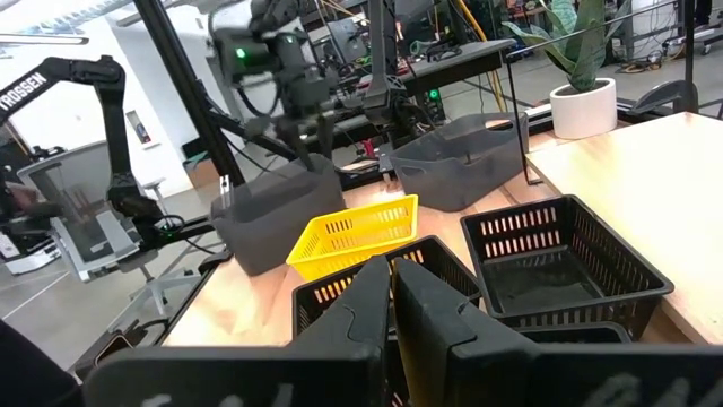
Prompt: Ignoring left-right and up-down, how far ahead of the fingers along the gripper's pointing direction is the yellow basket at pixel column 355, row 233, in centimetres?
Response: 36.1 centimetres

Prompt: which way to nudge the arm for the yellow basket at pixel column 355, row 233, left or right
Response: left

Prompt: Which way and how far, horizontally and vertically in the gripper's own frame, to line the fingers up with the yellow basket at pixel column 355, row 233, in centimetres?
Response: left 1.8 centimetres, down 15.7 centimetres

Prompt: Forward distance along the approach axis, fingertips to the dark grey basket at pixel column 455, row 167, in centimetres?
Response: 39.7 centimetres

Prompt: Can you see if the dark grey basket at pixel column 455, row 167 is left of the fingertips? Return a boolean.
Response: false

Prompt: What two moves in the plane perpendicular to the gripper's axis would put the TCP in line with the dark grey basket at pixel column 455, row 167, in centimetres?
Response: right 12.2 centimetres, down 7.4 centimetres

